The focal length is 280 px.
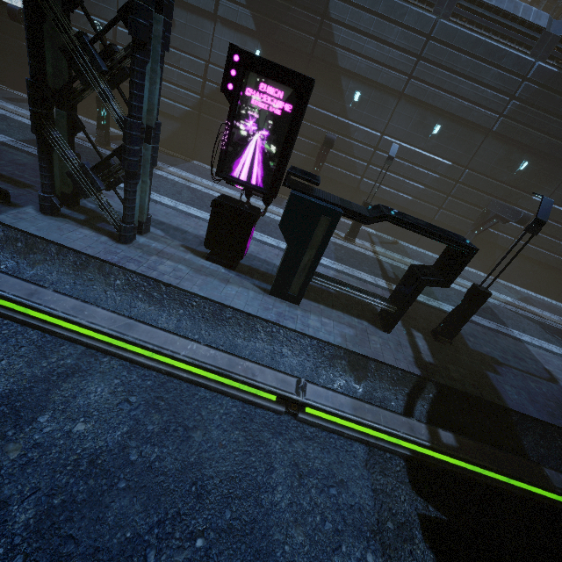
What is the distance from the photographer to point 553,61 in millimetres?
15828

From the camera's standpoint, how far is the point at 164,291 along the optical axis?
8250 millimetres

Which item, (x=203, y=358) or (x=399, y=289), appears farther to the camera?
(x=399, y=289)

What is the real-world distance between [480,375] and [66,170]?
15.4 metres

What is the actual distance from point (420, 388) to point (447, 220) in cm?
1587

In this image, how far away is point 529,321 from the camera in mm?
16016

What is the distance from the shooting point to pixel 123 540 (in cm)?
443

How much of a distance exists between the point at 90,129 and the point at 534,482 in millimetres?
26556

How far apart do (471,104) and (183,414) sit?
22.0 m

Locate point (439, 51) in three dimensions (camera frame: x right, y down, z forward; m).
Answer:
(8.97, -13.00, 15.91)

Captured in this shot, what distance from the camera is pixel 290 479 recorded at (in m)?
5.97

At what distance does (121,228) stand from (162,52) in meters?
4.91

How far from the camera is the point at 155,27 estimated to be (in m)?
6.93

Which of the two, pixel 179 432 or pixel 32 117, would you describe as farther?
pixel 32 117

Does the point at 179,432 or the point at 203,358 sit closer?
the point at 179,432

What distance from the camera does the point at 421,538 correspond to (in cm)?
588

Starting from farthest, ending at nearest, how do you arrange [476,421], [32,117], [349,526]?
1. [476,421]
2. [32,117]
3. [349,526]

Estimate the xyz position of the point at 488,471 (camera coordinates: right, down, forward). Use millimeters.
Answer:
(5583, 5135, 7555)

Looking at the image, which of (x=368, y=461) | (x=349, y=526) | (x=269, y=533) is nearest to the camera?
(x=269, y=533)

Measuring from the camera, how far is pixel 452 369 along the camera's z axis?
9477mm

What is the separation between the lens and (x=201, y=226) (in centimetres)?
1205

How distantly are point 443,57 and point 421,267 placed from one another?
14.6 meters

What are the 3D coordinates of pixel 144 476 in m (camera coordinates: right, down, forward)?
(-2.52, 3.61, 5.19)
